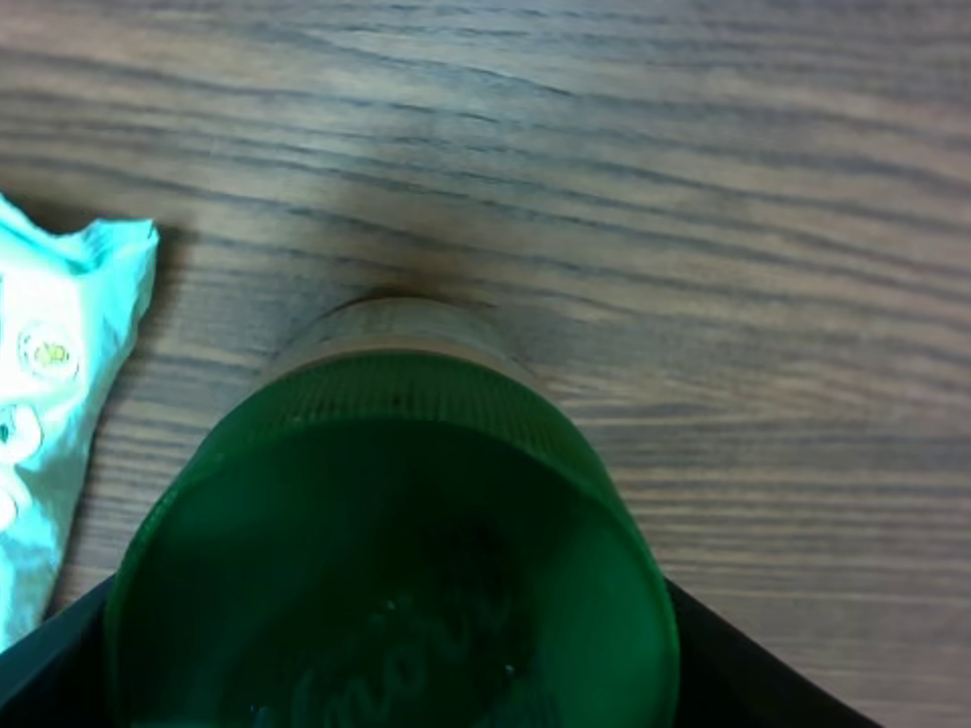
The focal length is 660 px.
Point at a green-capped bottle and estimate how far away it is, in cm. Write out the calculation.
Location: (389, 575)
Opposite edges: (150, 513), (628, 513)
Apparent size = 628 - 150 = 478 px
Actual size: about 5.2 cm
Distance = focal length * actual size / apparent size = 660 * 5.2 / 478 = 7.2 cm
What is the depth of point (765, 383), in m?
0.151
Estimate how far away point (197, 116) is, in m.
0.140
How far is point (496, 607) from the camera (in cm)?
7.4
